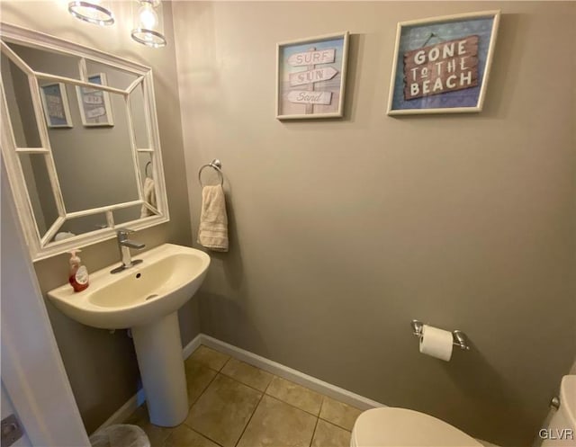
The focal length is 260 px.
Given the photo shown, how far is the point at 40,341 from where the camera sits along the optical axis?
44cm

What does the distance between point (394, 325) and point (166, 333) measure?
1107 millimetres

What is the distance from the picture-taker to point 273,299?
1528 millimetres

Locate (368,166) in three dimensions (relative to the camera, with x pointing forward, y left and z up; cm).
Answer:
(113, -36, 25)

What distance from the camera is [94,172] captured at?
1.15 metres

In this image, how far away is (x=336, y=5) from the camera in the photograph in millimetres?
1036

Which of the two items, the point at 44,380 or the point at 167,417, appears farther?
the point at 167,417

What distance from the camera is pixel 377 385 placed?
4.56 feet

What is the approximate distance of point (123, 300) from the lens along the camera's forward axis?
1186mm

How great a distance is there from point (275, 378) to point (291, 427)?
0.32 m

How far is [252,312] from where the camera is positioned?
162 cm

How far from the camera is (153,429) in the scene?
136 centimetres

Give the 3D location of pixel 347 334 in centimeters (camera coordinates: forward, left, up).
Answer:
(138, -32, -60)

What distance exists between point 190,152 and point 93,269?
795mm

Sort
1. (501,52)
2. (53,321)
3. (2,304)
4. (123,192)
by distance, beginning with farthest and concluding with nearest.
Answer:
(123,192) → (53,321) → (501,52) → (2,304)

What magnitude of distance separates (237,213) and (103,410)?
1.20m

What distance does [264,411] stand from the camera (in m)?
1.45

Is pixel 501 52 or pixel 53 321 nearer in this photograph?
pixel 501 52

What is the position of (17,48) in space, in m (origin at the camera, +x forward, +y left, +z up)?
(0.88, 0.93, 0.60)

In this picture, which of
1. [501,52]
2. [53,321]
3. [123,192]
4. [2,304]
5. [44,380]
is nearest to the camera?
[2,304]

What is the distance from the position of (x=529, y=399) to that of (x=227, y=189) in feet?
5.69

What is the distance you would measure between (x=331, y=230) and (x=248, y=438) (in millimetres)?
1150

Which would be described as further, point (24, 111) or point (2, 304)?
point (24, 111)
